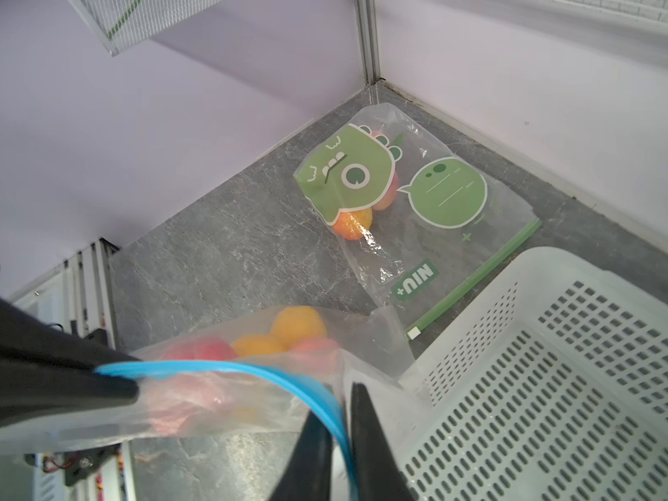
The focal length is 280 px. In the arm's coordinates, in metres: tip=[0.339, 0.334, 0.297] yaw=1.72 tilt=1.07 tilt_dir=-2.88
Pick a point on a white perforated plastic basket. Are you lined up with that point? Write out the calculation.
White perforated plastic basket: at (583, 387)
Going straight down, the gripper lands at: (386, 436)
Gap right in the picture ≈ 0.217 m
Gap up in the picture ≈ 0.042 m
Picture right, in the arm's axes = (cos(yaw), sin(yaw)) = (cos(1.72), sin(1.72)) = (-0.149, 0.989)
Picture up, in the arm's axes = (-sin(yaw), cos(yaw)) = (-0.989, -0.149)
Move = gap right * picture right + gap up * picture up = 0.217 * (-0.149, 0.989) + 0.042 * (-0.989, -0.149) = (-0.074, 0.208) m
Target = tip + move = (0.339, 0.334) + (-0.074, 0.208) = (0.265, 0.542) m
Distance to move = sqrt((-0.074)^2 + 0.208^2) = 0.221 m
Lined up (within 0.02 m)? 0.221 >= 0.02, so no
